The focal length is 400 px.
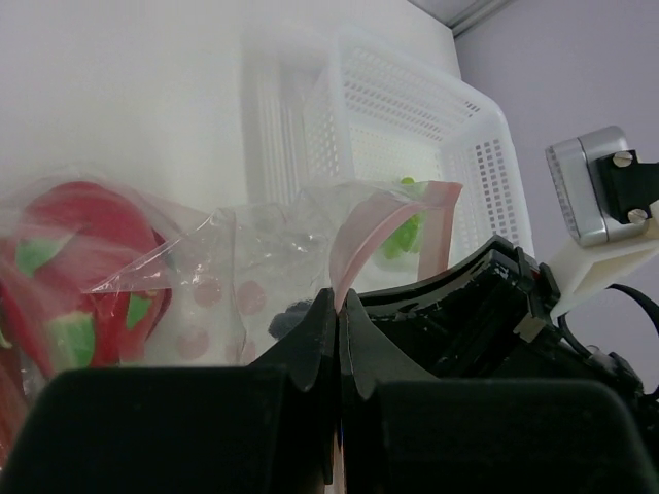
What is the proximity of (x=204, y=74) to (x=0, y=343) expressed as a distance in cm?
29.4

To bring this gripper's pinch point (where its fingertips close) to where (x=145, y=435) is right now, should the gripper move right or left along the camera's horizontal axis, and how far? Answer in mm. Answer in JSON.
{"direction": "left", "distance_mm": 16}

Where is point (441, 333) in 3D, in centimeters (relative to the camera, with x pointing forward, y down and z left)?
(16.5, 3.5, -4.4)

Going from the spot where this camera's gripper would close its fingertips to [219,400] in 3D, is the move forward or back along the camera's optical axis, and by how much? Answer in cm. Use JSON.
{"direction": "back", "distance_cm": 11.7}

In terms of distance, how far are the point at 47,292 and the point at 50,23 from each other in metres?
0.230

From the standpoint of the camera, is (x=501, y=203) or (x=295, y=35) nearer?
(x=295, y=35)

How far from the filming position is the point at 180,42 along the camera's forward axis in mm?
392

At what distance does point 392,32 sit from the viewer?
64.8 centimetres

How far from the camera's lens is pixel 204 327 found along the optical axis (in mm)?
338

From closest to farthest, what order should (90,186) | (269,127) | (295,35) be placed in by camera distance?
(90,186)
(269,127)
(295,35)

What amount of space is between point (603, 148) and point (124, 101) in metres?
0.355

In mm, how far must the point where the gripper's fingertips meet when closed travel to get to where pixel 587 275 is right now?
95

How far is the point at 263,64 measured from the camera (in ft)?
1.491

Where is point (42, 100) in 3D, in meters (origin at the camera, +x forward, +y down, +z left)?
(0.304, -0.113, 0.223)

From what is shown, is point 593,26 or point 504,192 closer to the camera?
point 504,192

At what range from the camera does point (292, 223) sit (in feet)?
1.380

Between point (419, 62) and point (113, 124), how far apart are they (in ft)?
1.113

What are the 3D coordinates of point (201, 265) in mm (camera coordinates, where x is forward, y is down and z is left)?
(353, 15, 117)

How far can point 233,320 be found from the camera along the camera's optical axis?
0.354m

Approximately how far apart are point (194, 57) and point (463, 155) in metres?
0.418

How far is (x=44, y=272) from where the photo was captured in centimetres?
24.2

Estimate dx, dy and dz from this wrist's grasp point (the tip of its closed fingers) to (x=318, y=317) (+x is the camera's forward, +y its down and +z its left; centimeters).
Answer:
(-3.7, 0.0, 0.5)

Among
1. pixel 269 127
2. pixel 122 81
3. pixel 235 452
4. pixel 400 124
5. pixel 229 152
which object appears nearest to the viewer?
pixel 235 452

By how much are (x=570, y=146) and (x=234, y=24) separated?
1.349 ft

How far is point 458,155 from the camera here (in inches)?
25.12

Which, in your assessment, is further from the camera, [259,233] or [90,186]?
[259,233]

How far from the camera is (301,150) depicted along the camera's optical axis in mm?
465
